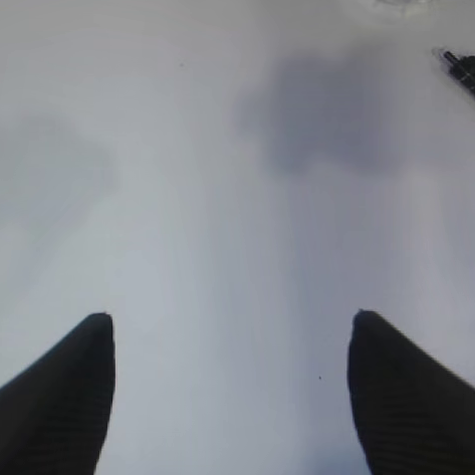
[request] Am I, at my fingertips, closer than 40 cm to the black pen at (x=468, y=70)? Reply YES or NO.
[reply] YES
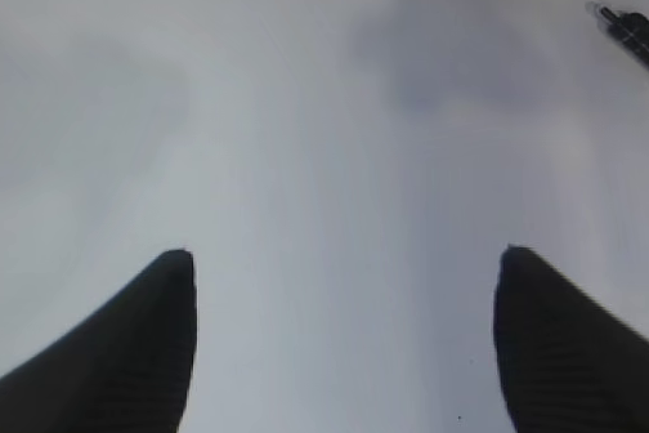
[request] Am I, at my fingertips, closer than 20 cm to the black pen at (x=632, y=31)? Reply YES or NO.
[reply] NO
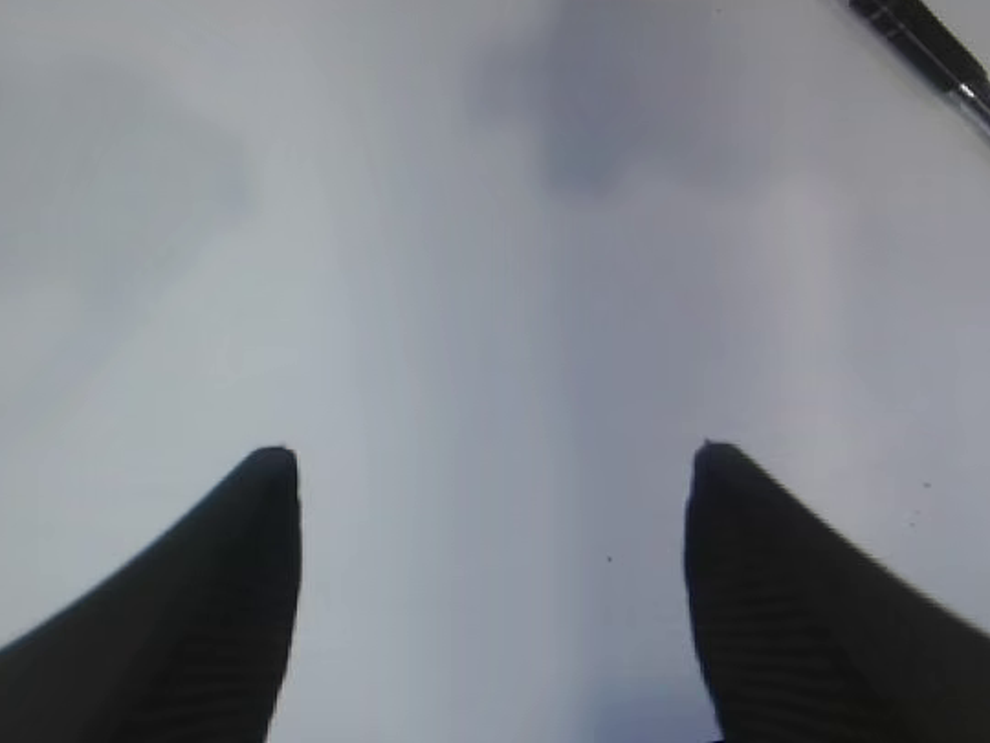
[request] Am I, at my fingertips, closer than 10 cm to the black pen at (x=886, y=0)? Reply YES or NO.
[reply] NO
